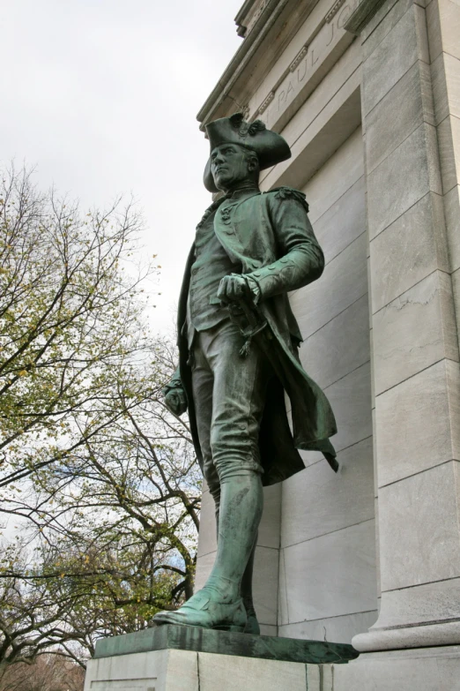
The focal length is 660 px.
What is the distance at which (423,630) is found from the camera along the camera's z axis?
2768 mm

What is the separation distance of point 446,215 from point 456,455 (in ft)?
4.67

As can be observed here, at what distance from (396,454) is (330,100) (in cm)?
410

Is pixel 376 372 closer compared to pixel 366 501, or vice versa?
pixel 376 372

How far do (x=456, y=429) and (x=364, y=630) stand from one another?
172 centimetres

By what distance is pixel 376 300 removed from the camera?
3973 millimetres

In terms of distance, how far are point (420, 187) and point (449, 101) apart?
60 cm

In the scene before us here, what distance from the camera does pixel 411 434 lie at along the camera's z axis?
331 centimetres

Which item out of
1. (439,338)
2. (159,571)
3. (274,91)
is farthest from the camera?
(159,571)

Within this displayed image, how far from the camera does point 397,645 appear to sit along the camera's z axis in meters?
2.86

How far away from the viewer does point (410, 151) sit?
4.07 metres

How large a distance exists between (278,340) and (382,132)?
65.2 inches

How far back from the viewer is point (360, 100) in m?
5.78

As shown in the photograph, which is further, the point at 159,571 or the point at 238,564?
the point at 159,571

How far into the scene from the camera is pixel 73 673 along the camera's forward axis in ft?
153

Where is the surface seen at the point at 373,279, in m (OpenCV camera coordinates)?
(0.88, -0.41, 4.08)

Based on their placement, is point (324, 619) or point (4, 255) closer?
point (324, 619)

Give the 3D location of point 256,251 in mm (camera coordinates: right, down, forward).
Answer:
(177, -616, 4379)

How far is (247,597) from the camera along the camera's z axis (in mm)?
3990

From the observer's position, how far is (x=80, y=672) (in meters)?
43.0

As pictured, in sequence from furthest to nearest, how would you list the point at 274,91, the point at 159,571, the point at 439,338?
1. the point at 159,571
2. the point at 274,91
3. the point at 439,338

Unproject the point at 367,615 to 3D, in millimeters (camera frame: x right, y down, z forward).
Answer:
(857, 1675, 4121)

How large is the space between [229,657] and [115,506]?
1728 centimetres
